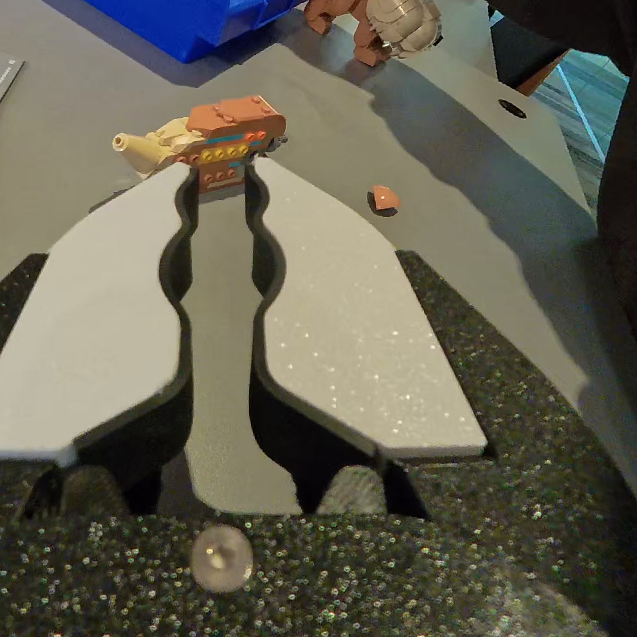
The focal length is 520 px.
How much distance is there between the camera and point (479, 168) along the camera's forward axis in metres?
0.44

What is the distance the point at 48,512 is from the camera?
64 mm

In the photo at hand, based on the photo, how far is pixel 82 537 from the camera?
0.177ft

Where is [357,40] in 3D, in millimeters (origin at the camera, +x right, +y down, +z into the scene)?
(36, -263, 454)

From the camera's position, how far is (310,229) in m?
0.10

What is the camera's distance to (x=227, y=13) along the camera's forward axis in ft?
0.92

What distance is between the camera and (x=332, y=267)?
9.4 centimetres

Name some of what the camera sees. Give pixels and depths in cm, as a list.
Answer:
- half-built model (210,136): 21.6 cm

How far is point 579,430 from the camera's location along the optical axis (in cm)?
7.7

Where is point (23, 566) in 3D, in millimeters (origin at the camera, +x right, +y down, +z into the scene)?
(-29, 23, 51)

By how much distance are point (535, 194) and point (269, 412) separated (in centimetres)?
43.5

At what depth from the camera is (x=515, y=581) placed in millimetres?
59
